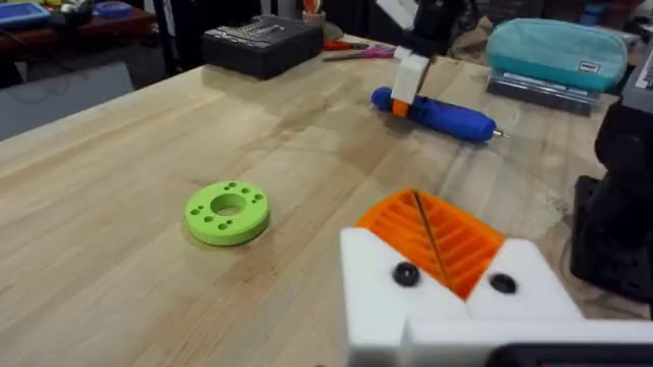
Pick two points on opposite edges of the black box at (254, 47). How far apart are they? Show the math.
Real size ≈ 26.0 cm
Opposite edges: (202, 47), (320, 47)
Apparent size = 320 - 202 = 118 px
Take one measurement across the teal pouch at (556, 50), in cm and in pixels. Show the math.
Real size ≈ 11.0 cm
Opposite edges: (551, 81), (562, 22)
Apparent size = √((562 - 551)² + (81 - 22)²) = 60 px
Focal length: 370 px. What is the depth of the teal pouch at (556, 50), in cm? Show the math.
Depth = focal length · real size / apparent size = 370 · 11.0 / 60 = 67.8 cm
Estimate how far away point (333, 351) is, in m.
0.301
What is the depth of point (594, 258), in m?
0.382
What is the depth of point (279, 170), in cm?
49.5
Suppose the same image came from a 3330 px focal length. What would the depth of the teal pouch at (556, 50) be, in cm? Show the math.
Depth = focal length · real size / apparent size = 3330 · 11.0 / 60 = 610.5 cm
